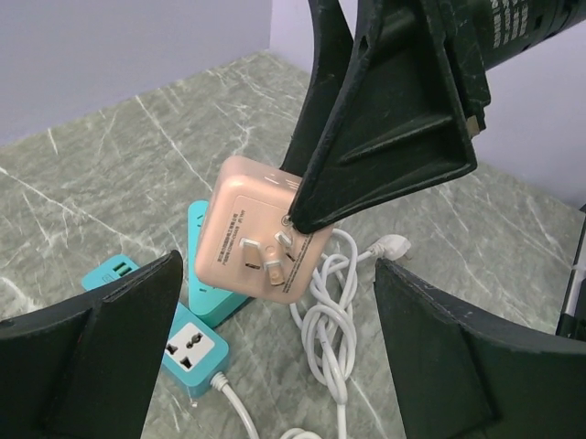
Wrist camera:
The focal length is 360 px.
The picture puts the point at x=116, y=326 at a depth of 95 mm.
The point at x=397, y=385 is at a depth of 117 mm.
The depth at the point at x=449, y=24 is 124 mm.
